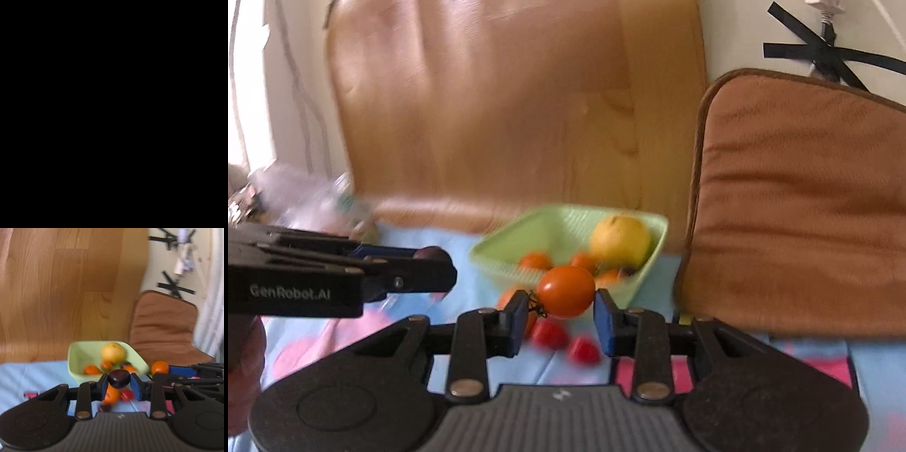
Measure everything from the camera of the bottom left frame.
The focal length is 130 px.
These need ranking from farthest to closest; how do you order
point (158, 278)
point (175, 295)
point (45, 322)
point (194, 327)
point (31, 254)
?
point (194, 327) → point (175, 295) → point (158, 278) → point (45, 322) → point (31, 254)

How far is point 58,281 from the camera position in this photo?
0.291m

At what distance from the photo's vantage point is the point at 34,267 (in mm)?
249

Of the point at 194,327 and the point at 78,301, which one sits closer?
the point at 78,301

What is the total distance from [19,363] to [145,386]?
36.0 centimetres

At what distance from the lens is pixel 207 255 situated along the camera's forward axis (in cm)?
40.1

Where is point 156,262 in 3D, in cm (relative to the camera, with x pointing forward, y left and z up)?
(36.2, -14.5, 26.7)

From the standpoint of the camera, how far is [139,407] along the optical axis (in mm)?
224

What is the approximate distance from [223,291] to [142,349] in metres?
0.509

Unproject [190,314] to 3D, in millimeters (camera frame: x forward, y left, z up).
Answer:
(496, -355, 122)

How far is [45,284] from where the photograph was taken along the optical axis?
0.927ft

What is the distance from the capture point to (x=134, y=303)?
401 millimetres

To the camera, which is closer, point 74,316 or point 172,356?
point 74,316

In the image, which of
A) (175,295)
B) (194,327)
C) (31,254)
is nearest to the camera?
(31,254)

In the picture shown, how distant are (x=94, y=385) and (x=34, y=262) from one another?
1.100 feet

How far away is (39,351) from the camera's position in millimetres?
355

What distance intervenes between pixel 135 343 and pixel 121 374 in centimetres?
30.8

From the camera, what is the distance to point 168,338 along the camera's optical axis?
0.491 meters

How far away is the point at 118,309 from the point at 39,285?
246 mm

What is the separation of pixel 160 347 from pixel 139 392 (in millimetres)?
399

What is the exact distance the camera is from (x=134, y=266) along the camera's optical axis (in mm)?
323

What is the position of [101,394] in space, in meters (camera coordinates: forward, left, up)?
(0.104, 0.010, -0.047)
